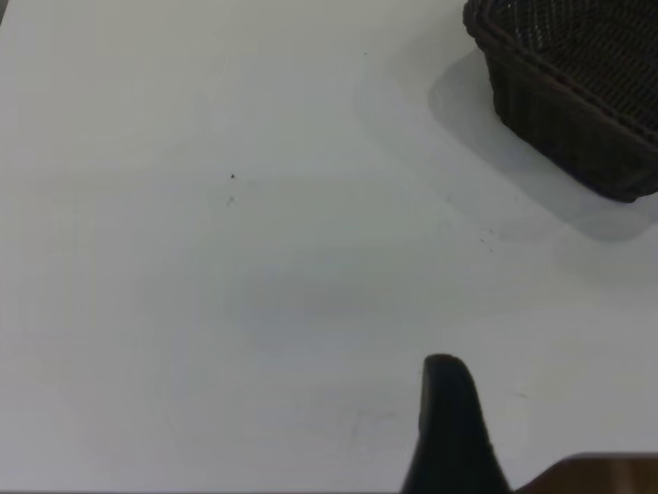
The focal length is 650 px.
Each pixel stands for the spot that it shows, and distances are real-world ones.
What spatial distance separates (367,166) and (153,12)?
0.816ft

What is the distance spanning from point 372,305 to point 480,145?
164 mm

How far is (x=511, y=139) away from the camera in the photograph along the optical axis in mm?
522

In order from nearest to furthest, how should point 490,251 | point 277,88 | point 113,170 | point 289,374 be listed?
point 289,374 → point 490,251 → point 113,170 → point 277,88

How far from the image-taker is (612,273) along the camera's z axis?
1.525 ft

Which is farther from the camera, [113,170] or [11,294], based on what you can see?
[113,170]

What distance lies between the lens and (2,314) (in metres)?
0.455

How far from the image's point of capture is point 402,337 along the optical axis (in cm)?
44.4

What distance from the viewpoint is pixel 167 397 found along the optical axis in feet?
1.398

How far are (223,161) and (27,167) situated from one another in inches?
5.90

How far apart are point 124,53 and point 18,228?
0.589 feet

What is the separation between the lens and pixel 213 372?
434mm

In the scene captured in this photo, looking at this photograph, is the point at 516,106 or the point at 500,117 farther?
the point at 500,117

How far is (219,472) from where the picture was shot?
404mm

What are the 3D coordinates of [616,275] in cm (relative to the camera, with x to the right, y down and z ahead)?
(20.2, 2.0, 46.4)

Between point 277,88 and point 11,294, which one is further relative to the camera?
point 277,88

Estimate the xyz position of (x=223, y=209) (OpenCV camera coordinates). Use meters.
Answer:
(-0.080, -0.029, 0.494)

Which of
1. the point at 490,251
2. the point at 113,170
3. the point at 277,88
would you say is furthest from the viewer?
the point at 277,88

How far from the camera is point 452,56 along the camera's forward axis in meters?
0.565

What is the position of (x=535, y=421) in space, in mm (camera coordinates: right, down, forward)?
(131, 111, 416)

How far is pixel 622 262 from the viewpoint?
46.8cm

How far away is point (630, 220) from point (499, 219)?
0.313 feet

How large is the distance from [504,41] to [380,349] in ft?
0.732
